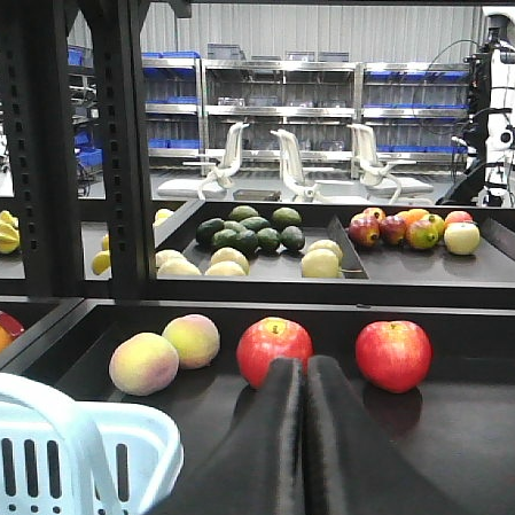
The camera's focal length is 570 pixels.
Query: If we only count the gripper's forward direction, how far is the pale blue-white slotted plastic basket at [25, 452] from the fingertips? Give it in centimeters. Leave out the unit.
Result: 22.7
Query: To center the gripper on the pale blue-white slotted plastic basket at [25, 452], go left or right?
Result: left
